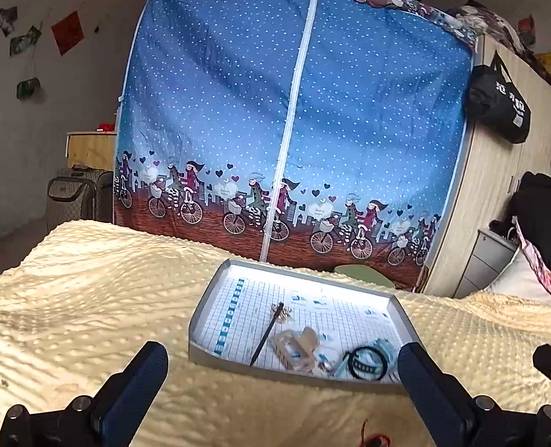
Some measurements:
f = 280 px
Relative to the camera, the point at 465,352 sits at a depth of 38.0 centimetres.
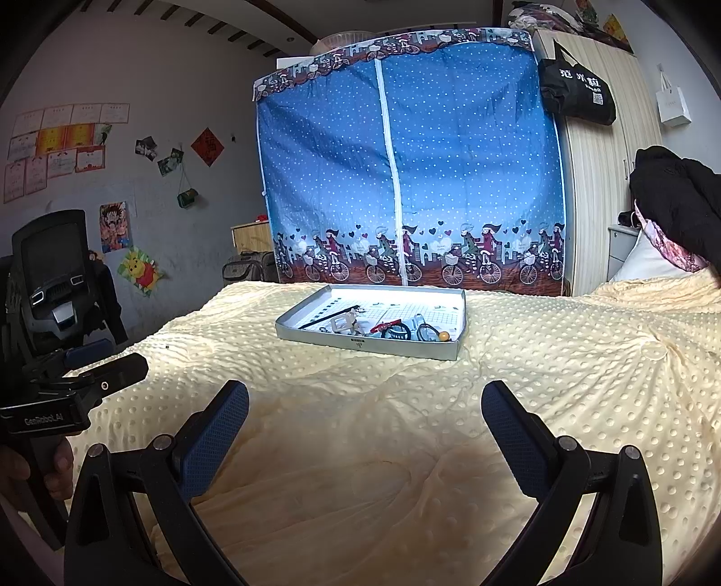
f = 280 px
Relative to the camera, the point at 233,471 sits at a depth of 20.8 centimetres.
